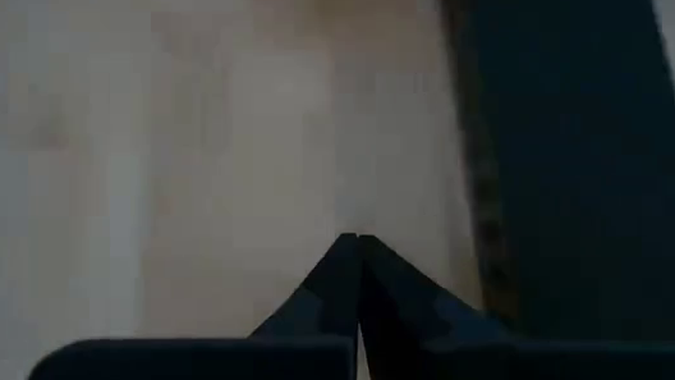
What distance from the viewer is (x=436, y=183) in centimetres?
17.9

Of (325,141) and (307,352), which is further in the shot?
(325,141)

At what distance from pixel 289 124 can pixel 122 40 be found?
0.103 meters

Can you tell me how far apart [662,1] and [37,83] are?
0.305m

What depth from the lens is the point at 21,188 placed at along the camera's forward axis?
0.189m

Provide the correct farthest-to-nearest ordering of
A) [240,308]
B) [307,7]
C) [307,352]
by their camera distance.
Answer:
1. [307,7]
2. [240,308]
3. [307,352]

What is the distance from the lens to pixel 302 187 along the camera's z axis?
182 mm

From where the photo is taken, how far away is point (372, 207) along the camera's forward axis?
178 mm

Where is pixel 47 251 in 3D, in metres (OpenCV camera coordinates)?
(-0.132, 0.028, 0.181)

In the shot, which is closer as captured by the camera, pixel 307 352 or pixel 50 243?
pixel 307 352

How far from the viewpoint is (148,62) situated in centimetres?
20.3

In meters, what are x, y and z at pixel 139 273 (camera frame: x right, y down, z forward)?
(-0.086, 0.036, 0.176)

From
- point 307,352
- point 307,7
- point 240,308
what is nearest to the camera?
point 307,352

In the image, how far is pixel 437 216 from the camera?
0.175 meters

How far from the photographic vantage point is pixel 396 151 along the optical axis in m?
0.183

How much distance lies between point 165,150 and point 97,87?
5.3 cm

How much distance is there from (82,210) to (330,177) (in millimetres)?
116

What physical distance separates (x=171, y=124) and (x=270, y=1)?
0.080 meters

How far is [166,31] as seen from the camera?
0.207 meters

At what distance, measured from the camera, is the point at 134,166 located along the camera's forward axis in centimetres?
18.9

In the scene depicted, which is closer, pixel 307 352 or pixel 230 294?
pixel 307 352

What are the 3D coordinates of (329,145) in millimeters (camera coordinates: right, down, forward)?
(-4, -20, 186)

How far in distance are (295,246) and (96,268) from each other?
9.0 cm
